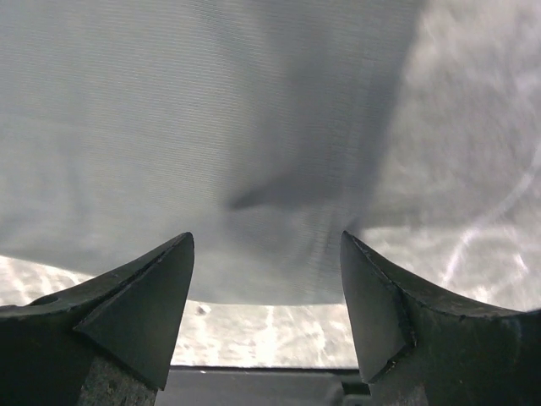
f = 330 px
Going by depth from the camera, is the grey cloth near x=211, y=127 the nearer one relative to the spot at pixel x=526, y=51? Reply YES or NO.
NO
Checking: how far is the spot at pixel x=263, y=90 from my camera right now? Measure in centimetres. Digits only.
13.0
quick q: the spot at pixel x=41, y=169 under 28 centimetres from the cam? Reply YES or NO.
YES
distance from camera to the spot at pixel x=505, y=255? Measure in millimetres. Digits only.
150
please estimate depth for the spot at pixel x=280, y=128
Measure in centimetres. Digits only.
13.8
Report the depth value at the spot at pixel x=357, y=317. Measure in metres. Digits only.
0.116
